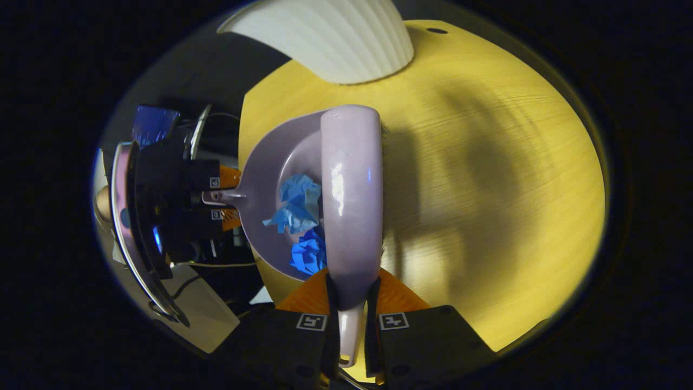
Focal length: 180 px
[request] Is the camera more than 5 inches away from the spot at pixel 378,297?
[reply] No.
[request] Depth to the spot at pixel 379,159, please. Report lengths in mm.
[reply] ~97 millimeters.
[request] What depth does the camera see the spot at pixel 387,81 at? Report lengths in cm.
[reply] ~19.7 centimeters.
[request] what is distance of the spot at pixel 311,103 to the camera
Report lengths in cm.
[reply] ~27.2 centimeters.
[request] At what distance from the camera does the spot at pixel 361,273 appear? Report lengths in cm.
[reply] ~10.3 centimeters.
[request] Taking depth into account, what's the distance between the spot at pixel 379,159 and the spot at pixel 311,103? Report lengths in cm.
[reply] ~26.2 centimeters.
